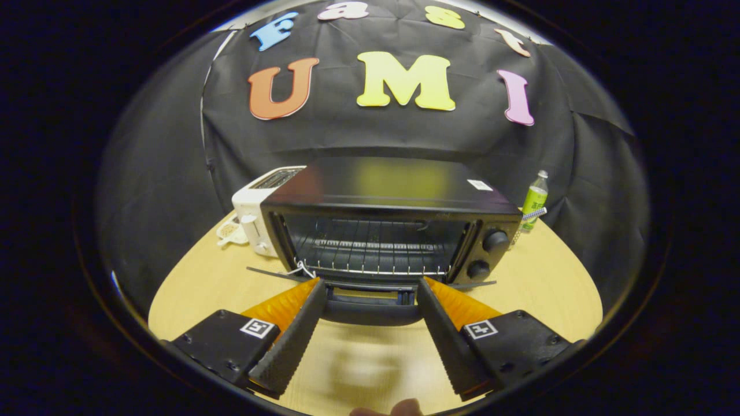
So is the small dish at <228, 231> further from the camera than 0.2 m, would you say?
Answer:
yes
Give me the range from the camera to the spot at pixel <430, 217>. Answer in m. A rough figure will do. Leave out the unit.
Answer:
0.19
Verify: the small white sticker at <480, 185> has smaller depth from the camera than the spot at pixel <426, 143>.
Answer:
yes
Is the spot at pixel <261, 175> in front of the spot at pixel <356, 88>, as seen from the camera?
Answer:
no
